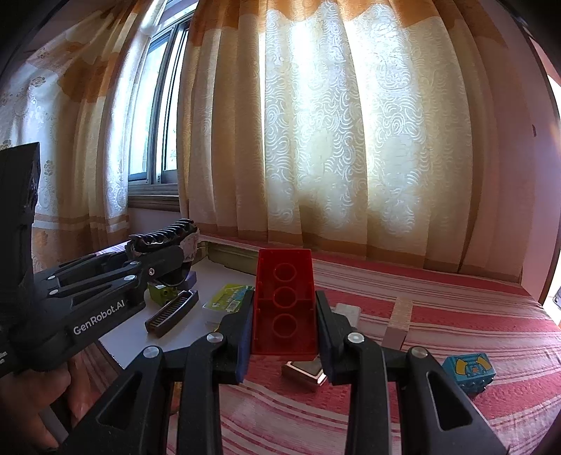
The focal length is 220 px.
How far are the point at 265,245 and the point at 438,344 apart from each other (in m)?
0.449

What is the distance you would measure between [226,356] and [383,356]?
0.058 m

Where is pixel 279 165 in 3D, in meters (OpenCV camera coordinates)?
(-0.009, -0.174, 0.476)

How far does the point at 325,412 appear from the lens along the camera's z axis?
0.458 ft

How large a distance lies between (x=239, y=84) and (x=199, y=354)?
0.592 metres

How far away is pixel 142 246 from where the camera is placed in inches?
5.27

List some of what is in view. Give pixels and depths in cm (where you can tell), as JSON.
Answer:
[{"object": "blue printed block", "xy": [470, 371]}, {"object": "green-and-white packet", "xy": [230, 298], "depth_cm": 26.1}, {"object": "red building brick", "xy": [285, 301], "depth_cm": 10.8}, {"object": "small metal case", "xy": [303, 371], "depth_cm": 17.3}]

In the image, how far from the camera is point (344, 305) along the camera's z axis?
0.274 m

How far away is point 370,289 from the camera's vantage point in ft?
1.166

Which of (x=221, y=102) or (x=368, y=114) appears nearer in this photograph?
(x=368, y=114)

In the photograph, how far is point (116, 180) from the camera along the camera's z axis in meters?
0.719

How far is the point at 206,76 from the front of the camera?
463 millimetres

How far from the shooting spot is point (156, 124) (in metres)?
0.764

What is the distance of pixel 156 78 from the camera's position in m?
0.698

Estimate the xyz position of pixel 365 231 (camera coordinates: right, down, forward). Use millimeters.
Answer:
(190, -22, 471)

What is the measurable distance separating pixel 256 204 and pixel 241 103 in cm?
27.4

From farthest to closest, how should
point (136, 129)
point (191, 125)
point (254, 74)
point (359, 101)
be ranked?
point (136, 129)
point (191, 125)
point (254, 74)
point (359, 101)

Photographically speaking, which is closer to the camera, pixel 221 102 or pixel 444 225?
pixel 444 225
